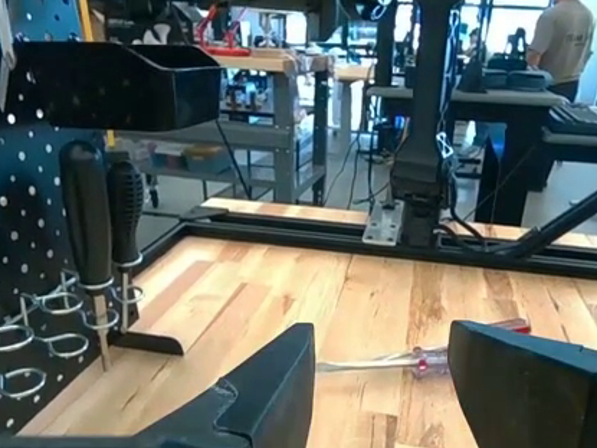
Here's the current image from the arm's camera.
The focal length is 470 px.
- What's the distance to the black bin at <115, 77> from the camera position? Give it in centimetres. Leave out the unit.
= 29.3
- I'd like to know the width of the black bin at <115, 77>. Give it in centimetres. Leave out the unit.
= 5.3
